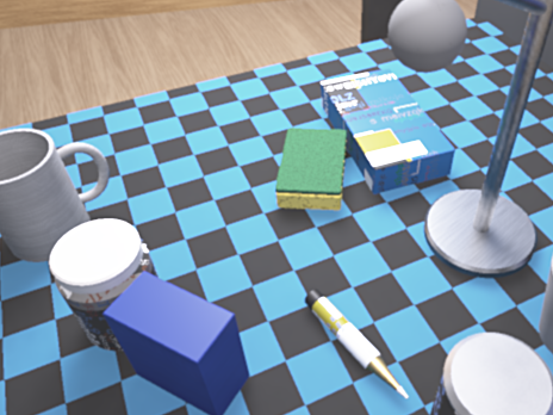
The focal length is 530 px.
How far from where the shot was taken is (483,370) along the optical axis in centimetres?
30.0

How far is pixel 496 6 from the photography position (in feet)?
2.643

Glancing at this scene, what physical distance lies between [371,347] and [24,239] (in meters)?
0.336

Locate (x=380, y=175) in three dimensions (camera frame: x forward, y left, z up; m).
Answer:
(0.560, -0.113, 0.034)

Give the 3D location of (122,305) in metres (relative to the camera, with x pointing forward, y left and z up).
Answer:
(0.393, 0.107, -0.069)

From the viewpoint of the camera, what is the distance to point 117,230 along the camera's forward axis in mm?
438

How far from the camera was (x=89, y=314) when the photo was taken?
1.407 ft

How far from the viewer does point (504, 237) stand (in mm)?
502

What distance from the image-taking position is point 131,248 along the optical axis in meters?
0.424

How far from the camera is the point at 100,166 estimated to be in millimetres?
558

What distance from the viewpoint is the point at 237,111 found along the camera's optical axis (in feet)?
2.317

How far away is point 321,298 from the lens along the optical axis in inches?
18.55

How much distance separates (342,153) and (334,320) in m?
0.208

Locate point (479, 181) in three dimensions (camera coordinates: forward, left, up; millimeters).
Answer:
(579, -233, 29)

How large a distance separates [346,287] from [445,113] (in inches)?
12.15
